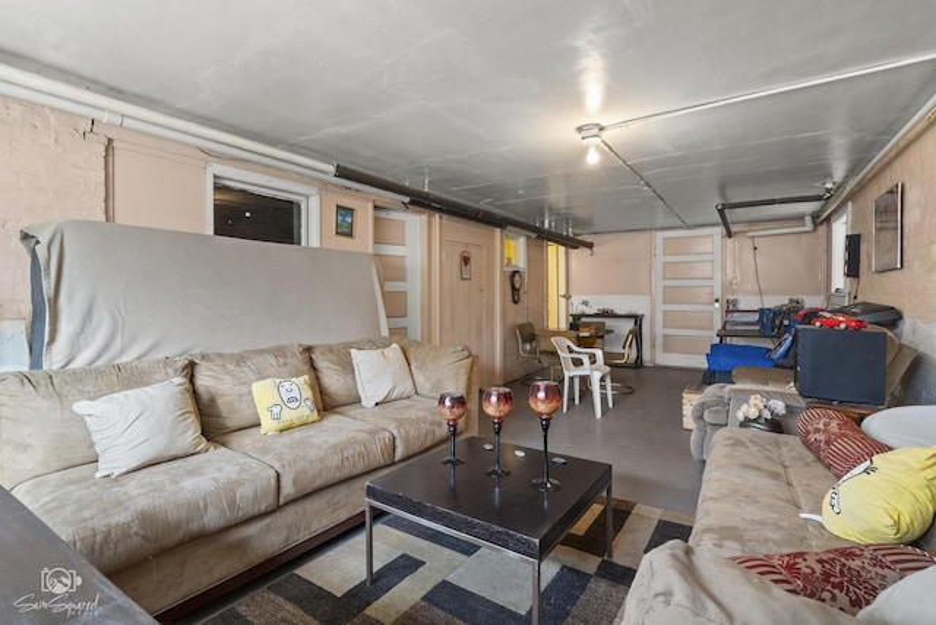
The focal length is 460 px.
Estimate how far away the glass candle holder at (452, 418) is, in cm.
203.7
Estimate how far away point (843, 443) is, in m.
1.916
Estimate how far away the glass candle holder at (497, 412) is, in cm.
197.2
